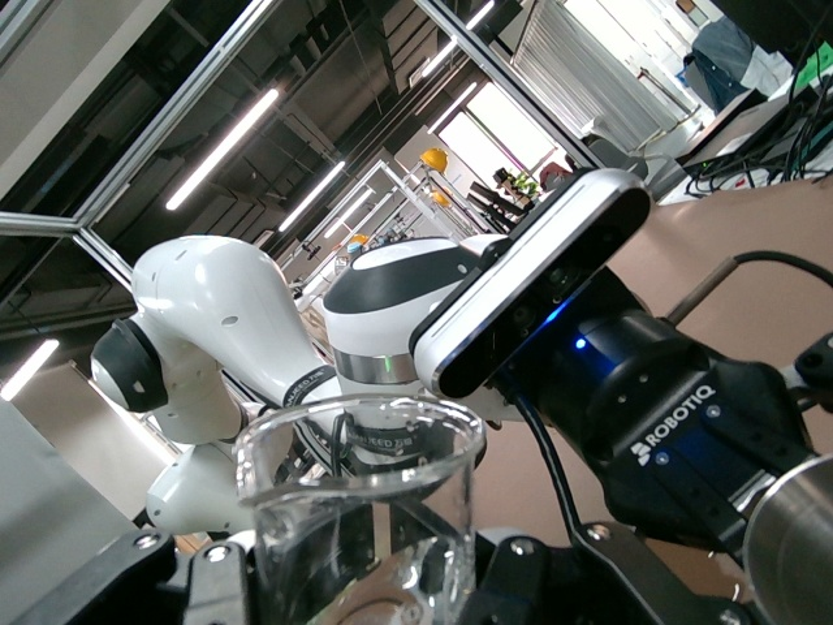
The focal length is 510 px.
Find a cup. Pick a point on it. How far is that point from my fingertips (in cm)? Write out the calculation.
Where the fingertips would meet: at (386, 498), depth ≈ 16.4 cm
Cup: at (366, 537), depth ≈ 9.6 cm
Forward = object depth - fingertip depth = 9.6 - 16.4 = -6.8 cm
Right of the fingertips ≈ 0.1 cm
Down from the fingertips ≈ -1.7 cm
Total distance = √(forward² + right² + down²) = √((-6.8)² + 0.1² + (-1.7)²) = 7.0 cm
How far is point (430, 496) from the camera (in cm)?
10.2
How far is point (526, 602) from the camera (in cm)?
9.2
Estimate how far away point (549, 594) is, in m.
0.10
